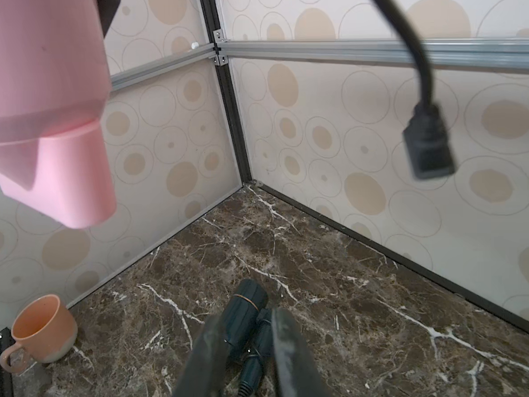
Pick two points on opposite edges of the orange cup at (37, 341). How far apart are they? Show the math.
Actual span ~ 11.1 cm
Edges: (18, 314), (51, 362)
Apparent span = sqrt((51 - 18)**2 + (362 - 314)**2) = 58 px
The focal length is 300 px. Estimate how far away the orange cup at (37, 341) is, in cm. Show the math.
Distance = focal length * actual span / apparent span = 300 * 11.1 / 58 = 57.4 cm
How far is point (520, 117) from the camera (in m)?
0.421
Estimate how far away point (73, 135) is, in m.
0.109
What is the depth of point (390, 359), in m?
0.496
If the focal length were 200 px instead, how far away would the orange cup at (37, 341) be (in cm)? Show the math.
Distance = focal length * actual span / apparent span = 200 * 11.1 / 58 = 38.3 cm
